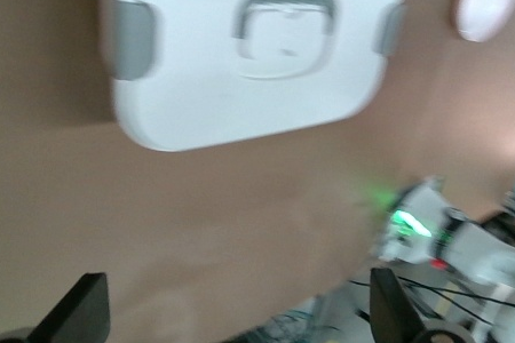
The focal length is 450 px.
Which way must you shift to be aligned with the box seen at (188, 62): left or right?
left

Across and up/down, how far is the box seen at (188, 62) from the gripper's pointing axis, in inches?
2.5 left / 3.4 up

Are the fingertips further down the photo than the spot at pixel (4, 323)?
no

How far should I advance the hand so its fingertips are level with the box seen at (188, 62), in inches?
9.6

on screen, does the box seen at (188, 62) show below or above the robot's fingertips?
above

